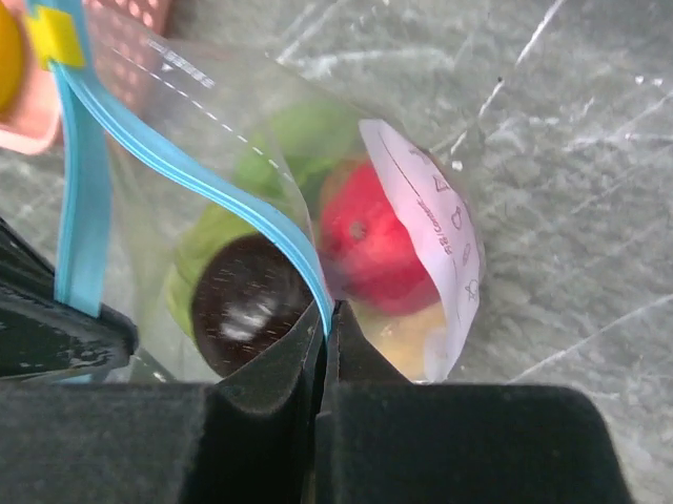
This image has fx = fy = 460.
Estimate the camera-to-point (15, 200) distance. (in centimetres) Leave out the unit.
40.2
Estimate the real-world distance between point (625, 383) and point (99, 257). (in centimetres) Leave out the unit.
29.9
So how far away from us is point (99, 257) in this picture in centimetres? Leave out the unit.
15.1
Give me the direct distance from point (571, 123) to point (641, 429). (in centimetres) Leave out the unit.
19.8
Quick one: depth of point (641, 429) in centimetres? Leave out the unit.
27.6
